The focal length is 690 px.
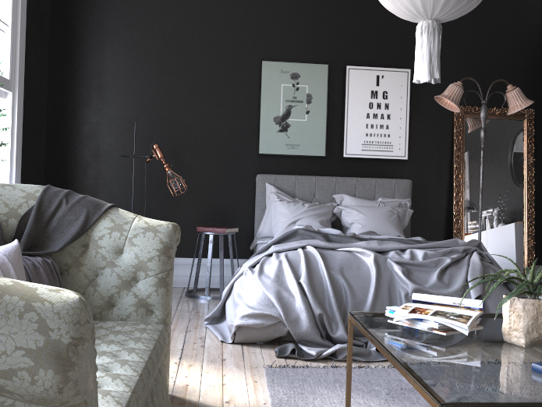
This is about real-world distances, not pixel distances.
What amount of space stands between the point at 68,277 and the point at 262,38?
4821mm

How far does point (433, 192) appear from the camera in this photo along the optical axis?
8.04 meters

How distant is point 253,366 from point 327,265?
1.11 metres

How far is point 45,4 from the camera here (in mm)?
7486

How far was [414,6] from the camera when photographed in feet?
13.6

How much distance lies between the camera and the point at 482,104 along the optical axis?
26.4ft

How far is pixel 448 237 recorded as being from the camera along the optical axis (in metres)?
8.07

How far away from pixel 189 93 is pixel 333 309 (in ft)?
12.2

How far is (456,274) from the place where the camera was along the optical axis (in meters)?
5.27

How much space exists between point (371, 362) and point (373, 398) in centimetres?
82

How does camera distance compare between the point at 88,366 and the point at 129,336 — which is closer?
the point at 88,366

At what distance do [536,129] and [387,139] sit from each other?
6.02 ft

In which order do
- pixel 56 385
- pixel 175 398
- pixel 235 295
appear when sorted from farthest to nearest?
1. pixel 235 295
2. pixel 175 398
3. pixel 56 385

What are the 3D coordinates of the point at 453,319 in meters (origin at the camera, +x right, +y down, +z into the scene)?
(0.75, 0.47, 2.80)

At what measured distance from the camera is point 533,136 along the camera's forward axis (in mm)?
8032

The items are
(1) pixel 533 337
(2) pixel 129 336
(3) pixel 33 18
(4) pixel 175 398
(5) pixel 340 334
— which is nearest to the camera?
(1) pixel 533 337

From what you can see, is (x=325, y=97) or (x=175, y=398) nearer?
(x=175, y=398)

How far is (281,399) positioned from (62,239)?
1449 mm

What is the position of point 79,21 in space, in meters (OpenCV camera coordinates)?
(-2.11, -2.01, 7.70)

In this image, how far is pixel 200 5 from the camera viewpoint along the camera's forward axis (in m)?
7.79

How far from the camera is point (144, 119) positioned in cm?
778

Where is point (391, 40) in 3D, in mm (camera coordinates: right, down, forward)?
(1408, -1895, 7954)

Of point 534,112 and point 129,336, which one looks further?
point 534,112
